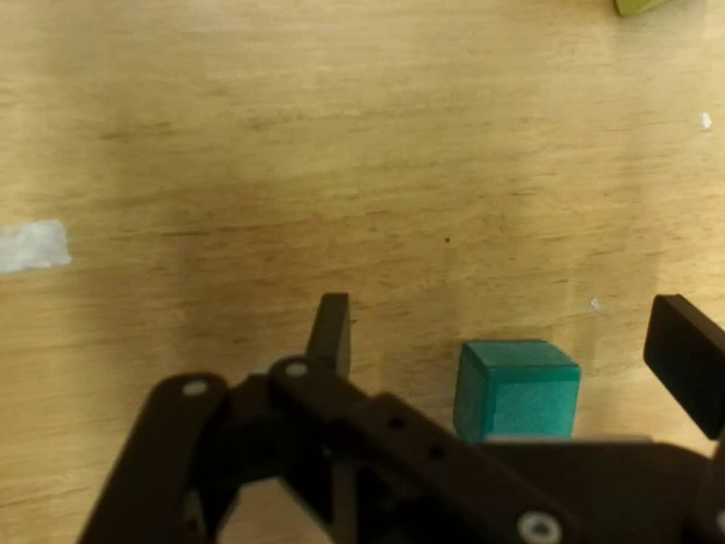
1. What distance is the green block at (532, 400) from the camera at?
0.171 meters
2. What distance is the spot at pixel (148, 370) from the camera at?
0.173 meters
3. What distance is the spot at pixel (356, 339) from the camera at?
0.182 meters
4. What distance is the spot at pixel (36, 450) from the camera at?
0.173 meters
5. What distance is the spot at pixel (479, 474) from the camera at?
0.077 meters
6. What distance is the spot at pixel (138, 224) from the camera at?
0.161 meters
